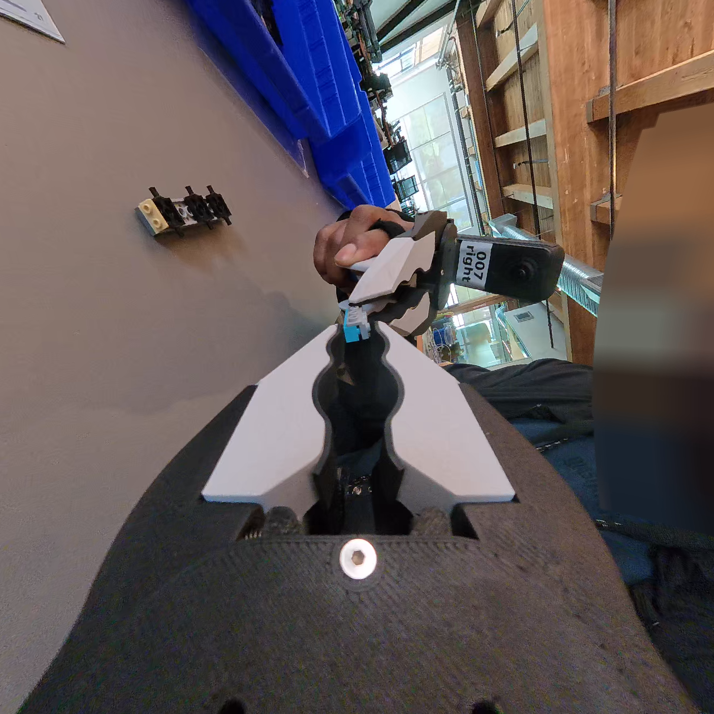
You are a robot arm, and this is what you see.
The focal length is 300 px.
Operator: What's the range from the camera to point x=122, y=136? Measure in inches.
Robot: 7.0 in
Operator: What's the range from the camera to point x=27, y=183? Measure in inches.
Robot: 5.1 in
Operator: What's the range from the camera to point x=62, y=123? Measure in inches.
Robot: 5.9 in
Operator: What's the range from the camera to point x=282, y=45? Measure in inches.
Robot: 18.6 in
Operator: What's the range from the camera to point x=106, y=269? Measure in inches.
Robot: 5.9 in
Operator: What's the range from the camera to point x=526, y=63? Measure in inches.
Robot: 182.2 in
